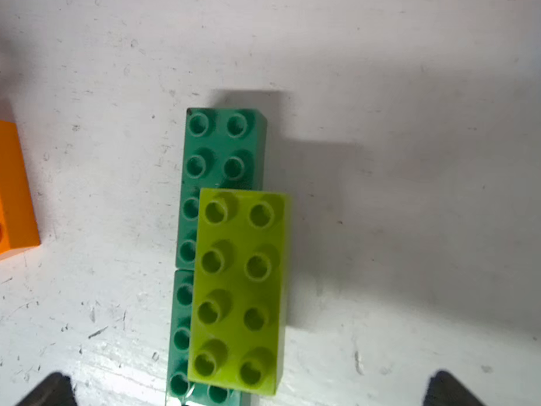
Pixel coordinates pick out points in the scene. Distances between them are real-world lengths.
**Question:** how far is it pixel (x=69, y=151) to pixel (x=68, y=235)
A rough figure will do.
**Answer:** About 0.04m.

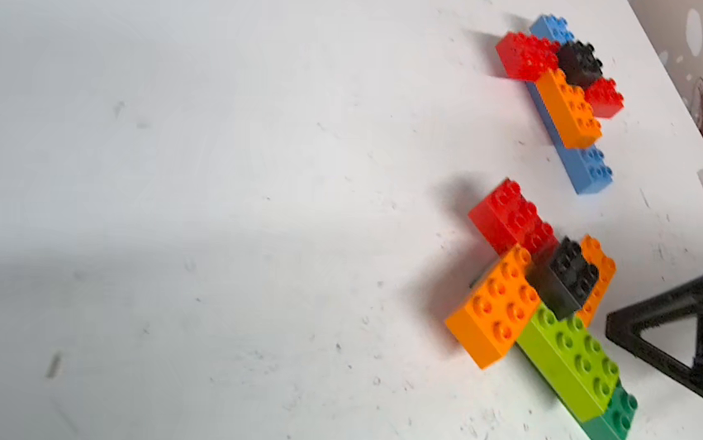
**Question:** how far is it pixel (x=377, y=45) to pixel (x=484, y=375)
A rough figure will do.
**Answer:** About 0.23m.

